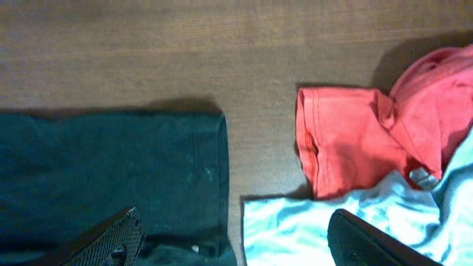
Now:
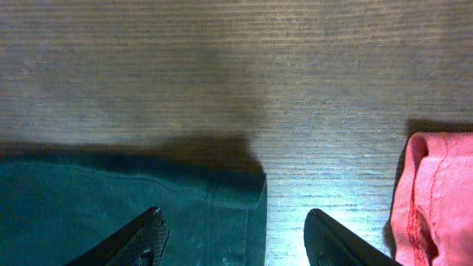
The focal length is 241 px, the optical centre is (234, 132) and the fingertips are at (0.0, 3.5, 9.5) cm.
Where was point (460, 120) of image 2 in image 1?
[321, 81]
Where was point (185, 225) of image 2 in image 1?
[183, 148]
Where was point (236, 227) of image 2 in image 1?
[211, 148]
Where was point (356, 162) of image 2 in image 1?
[272, 106]
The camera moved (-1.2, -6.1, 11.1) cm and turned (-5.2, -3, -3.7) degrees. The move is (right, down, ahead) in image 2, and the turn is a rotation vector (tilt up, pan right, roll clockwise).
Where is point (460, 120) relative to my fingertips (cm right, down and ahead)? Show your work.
Match in image 1: (321, 81)
Lens distortion: small
Without the rotation = (321, 81) rotated by (5.2, 3, 3.7) degrees = (342, 63)
Parallax in x = 342 - 460 = -118 px
Pixels from centre = 342 - 234 = 108 px
Depth = (focal length * move right - pixels from centre * move ahead) / parallax = (241 * (-1.2) - 108 * 11.1) / (-118) = (-289.2 - 1198.8) / (-118) = -1488 / (-118) = 12.6 cm
Right of the camera: about 12.0 cm
Down from the camera: about -0.6 cm
From the fingertips = (right, down, depth) - fingertips = (12.0, -0.6, 12.6) - (0.0, 3.5, 9.5) = (12.0, -4.1, 3.1) cm
Would closing now pinch that exact spot? no
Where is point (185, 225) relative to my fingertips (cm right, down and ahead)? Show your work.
Match in image 1: (183, 148)
Lens distortion: small
Without the rotation = (183, 148) rotated by (5.2, 3, 3.7) degrees = (196, 123)
Parallax in y = 123 - 225 = -102 px
Pixels from centre = 123 - 132 = -9 px
Depth = (focal length * move down - pixels from centre * move ahead) / parallax = (241 * (-6.1) - (-9) * 11.1) / (-102) = (-1470.1 - (-99.9)) / (-102) = -1370.2 / (-102) = 13.4 cm
Right of the camera = (x - centre x) * depth / focal length = (185 - 234) * 13.4 / 241 = -2.7 cm
Down from the camera = (y - centre y) * depth / focal length = (225 - 132) * 13.4 / 241 = 5.2 cm
From the fingertips = (right, down, depth) - fingertips = (-2.7, 5.2, 13.4) - (0.0, 3.5, 9.5) = (-2.7, 1.7, 3.9) cm
Would closing now pinch that exact spot? no
